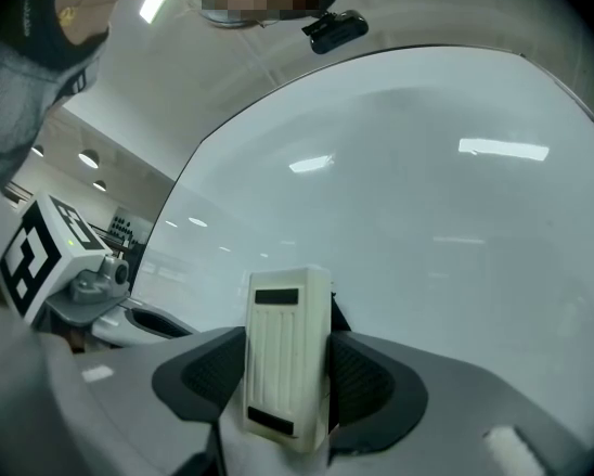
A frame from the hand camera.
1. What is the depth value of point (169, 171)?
2.11 meters.
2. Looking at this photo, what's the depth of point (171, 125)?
1.99 meters.
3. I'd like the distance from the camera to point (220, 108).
2.47 meters.
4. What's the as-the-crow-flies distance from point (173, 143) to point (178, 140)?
0.10 meters.
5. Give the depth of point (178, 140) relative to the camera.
2.15 meters.
